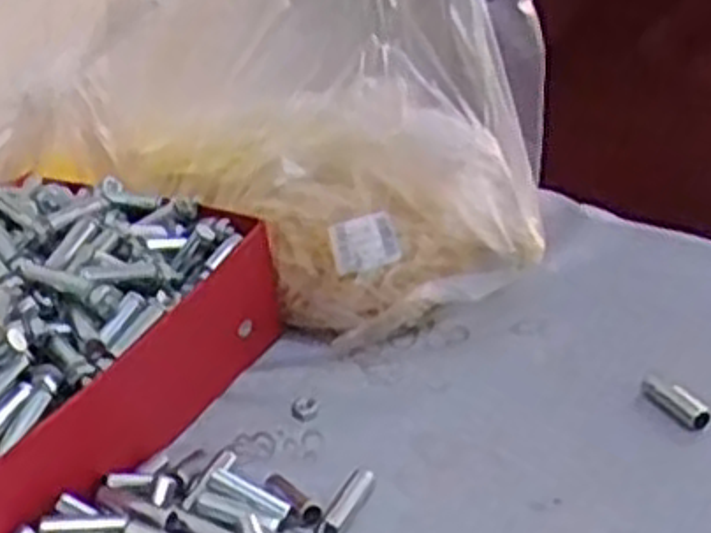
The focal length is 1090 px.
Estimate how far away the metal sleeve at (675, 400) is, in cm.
54.8
